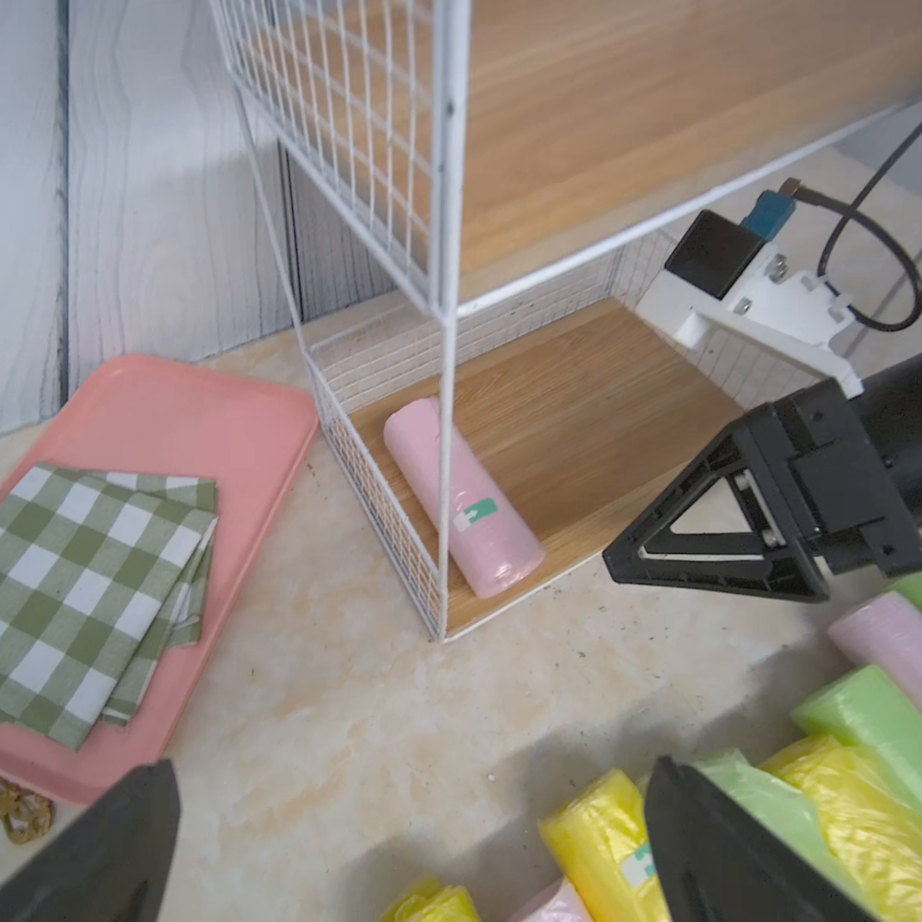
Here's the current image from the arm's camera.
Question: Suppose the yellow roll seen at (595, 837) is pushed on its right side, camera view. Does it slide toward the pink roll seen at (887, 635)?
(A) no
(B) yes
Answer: A

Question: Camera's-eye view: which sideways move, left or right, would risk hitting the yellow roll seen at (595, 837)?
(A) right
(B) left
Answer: A

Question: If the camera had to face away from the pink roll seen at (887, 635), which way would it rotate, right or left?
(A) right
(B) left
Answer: B

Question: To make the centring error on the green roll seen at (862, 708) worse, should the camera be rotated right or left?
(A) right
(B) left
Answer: B

